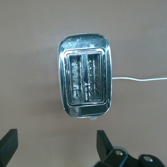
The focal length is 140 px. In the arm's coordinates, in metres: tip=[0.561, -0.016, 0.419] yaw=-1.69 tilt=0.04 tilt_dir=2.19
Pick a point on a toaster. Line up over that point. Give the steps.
Toaster: pixel (84, 74)
Going straight down, the gripper lands at: (65, 92)
Gap right in the picture ≈ 0.058 m
Gap up in the picture ≈ 0.050 m
Picture right, in the arm's axes = (cos(yaw), sin(yaw)) = (cos(-1.69), sin(-1.69)) = (-0.119, -0.993)
Picture up, in the arm's axes = (-sin(yaw), cos(yaw)) = (0.993, -0.119)
Move = gap right × picture right + gap up × picture up = 0.058 × (-0.119, -0.993) + 0.050 × (0.993, -0.119) = (0.043, -0.064) m
New position = tip + move = (0.561, -0.016) + (0.043, -0.064) = (0.604, -0.080) m
Distance to move = √(0.043² + (-0.064)²) = 0.077 m
Lined up to begin with (within 0.02 m)? 0.077 ≥ 0.02, so no
